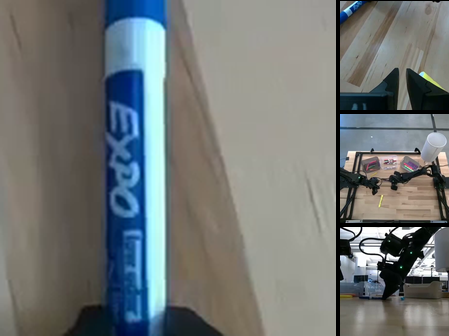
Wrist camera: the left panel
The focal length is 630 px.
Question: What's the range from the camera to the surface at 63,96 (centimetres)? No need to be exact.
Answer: Looks like 10 centimetres.

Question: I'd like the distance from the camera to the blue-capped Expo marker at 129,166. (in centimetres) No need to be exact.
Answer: 9 centimetres.

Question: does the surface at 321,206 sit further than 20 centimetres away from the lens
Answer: no

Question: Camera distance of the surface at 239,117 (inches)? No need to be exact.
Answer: The depth is 4 inches.

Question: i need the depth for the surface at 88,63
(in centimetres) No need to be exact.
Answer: 10 centimetres from the camera.

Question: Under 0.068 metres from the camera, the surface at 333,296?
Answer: no

